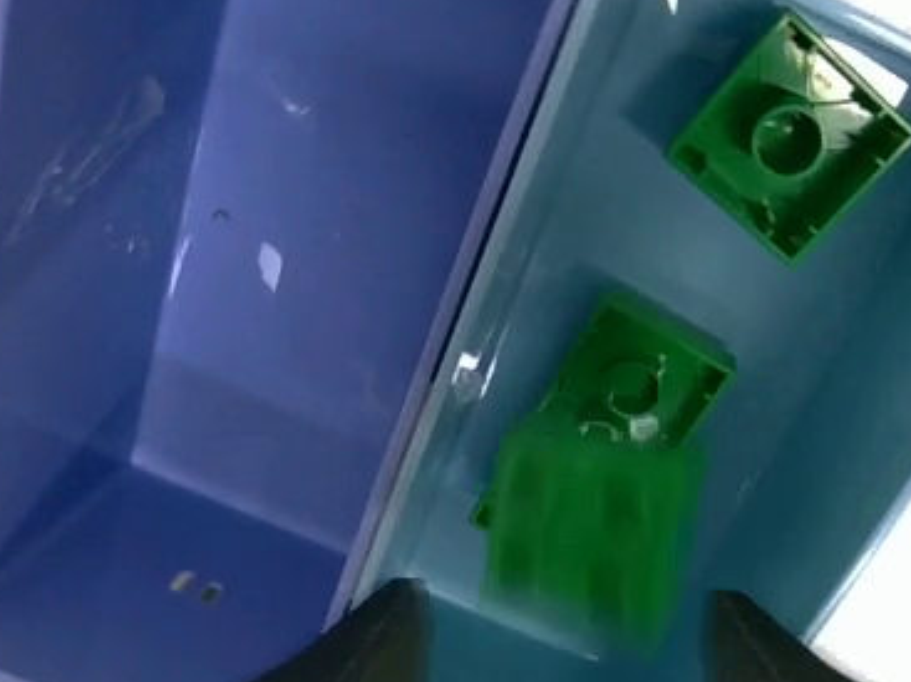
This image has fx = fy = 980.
To fit around the green brick at (x=793, y=140), the fingers should spread 31 millimeters.
The depth of the green brick at (x=793, y=140) is 176 millimeters.
